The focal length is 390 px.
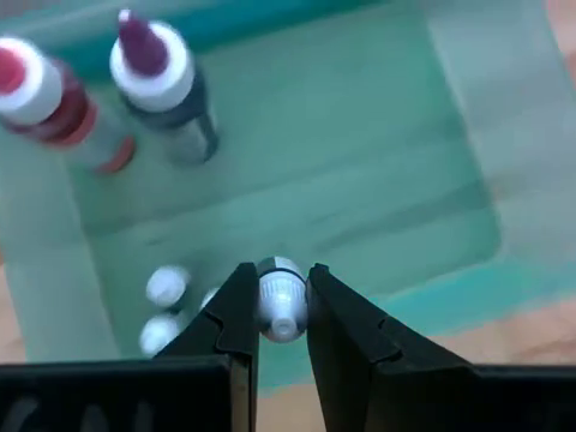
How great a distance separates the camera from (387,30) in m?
0.241

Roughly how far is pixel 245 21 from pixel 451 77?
0.127 metres

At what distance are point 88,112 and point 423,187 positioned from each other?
0.598ft

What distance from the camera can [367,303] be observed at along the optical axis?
8.3 centimetres

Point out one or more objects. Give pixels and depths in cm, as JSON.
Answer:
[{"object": "translucent teal rectangular plastic tray", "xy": [433, 156], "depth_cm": 23.7}, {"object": "red-tipped bottle", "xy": [31, 102], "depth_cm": 12.8}, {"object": "purple-tipped bottle", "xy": [161, 83], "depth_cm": 13.1}, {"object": "tiny white-capped food coloring bottle", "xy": [279, 299], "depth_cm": 9.3}]

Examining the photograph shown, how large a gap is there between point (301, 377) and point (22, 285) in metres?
0.168

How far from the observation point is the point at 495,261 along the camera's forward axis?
0.235 meters

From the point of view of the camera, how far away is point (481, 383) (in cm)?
3.9

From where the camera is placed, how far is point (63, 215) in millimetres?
214

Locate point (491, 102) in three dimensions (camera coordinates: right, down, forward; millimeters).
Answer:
(121, -68, 243)

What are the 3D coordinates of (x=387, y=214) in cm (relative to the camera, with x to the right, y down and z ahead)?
(5.7, -0.1, 23.2)

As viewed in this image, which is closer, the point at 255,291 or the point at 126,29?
the point at 255,291

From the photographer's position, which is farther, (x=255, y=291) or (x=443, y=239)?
(x=443, y=239)

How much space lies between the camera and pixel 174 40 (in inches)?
5.22

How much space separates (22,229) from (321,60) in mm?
202

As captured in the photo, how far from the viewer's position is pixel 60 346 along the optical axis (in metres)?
0.208

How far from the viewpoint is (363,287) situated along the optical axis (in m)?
0.227

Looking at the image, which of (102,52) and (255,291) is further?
(102,52)
